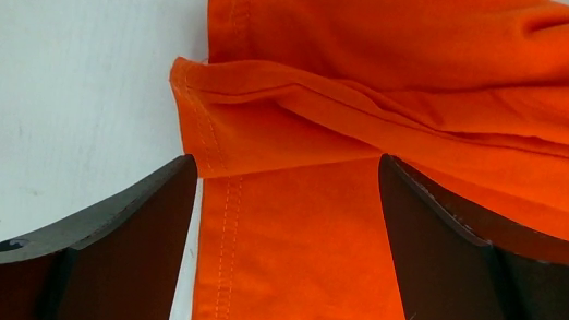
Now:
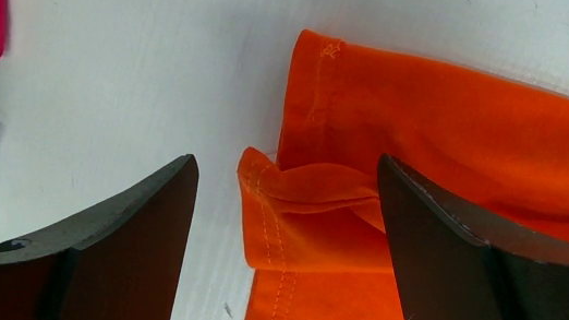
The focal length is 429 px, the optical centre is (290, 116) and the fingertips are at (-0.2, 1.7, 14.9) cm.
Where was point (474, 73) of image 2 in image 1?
out of view
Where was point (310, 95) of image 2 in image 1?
[229, 2]
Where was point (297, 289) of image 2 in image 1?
[242, 201]
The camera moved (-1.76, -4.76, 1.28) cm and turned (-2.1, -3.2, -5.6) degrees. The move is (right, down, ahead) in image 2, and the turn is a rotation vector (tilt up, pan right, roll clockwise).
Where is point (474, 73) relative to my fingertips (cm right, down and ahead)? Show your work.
Match in image 1: out of view, so can't triangulate
Depth ≈ 15.7 cm
Right of the camera = (x - centre x) · depth / focal length = (474 - 290) · 15.7 / 429 = 6.7 cm
Down from the camera = (y - centre y) · depth / focal length = (73 - 116) · 15.7 / 429 = -1.6 cm
Offset = (right, down, depth) - fingertips = (6.7, -1.6, 15.7) - (-0.2, 1.7, 14.9) = (6.9, -3.3, 0.8) cm
Would closing now pinch that exact spot? no
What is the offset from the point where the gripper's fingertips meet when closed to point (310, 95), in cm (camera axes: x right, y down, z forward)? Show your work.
Match in image 1: (229, 2)
Lens distortion: small
Corrected for the turn = (229, 2) rotated by (2.1, 3.2, 5.6) degrees = (265, -19)
Disparity in y = -19 - 95 = -114 px
Pixels from centre = -19 - 116 = -135 px
Depth = (focal length · move down - pixels from centre · move ahead) / disparity = (429 · (-4.76) - (-135) · 1.28) / (-114) = (-2042.04 - (-172.8)) / (-114) = -1869.24 / (-114) = 16.4 cm
Right of the camera = (x - centre x) · depth / focal length = (310 - 290) · 16.4 / 429 = 0.8 cm
Down from the camera = (y - centre y) · depth / focal length = (95 - 116) · 16.4 / 429 = -0.8 cm
Offset = (right, down, depth) - fingertips = (0.8, -0.8, 16.4) - (-0.2, 1.7, 14.9) = (1.0, -2.5, 1.5) cm
Would closing now pinch that exact spot? no
